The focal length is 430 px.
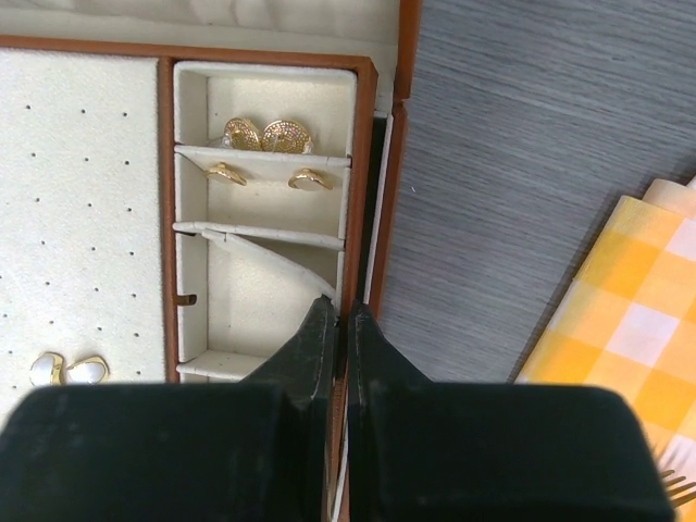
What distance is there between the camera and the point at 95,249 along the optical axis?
142 millimetres

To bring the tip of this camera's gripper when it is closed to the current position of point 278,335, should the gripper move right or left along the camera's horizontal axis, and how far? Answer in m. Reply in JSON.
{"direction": "left", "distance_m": 0.024}

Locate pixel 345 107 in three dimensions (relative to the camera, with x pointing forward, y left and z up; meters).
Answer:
(0.134, 0.001, 0.048)

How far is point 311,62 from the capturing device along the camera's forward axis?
123mm

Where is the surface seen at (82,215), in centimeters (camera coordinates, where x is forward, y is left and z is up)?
(14.0, 8.9, 1.5)

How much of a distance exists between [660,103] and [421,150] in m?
0.105

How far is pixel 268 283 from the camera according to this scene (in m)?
0.154

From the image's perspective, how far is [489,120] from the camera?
0.195 metres

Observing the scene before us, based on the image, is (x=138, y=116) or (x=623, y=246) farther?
(x=623, y=246)

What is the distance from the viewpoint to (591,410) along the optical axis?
33 millimetres

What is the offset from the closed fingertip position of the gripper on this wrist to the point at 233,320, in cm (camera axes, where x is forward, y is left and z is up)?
(1.0, 4.1, -0.4)

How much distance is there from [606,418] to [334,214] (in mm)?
117

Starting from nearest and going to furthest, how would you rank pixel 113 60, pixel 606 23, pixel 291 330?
pixel 113 60 < pixel 291 330 < pixel 606 23

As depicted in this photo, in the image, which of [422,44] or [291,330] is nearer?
[291,330]

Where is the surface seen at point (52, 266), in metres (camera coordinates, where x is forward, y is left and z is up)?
(0.145, 0.102, -0.002)

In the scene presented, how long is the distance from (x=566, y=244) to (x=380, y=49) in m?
0.125

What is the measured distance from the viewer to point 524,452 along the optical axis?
0.101 ft

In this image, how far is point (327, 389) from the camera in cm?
7.7

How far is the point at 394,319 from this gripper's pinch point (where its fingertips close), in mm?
74

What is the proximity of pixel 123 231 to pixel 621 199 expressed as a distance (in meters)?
0.202

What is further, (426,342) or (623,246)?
(426,342)

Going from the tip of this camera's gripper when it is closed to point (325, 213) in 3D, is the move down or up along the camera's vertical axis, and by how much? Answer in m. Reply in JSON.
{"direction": "up", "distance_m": 0.034}

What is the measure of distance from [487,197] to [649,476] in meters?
0.182

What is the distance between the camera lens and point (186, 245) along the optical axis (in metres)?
0.144

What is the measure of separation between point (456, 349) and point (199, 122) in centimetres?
15.8

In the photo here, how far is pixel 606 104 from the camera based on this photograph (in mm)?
187

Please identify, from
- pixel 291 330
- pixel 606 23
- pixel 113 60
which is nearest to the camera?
pixel 113 60
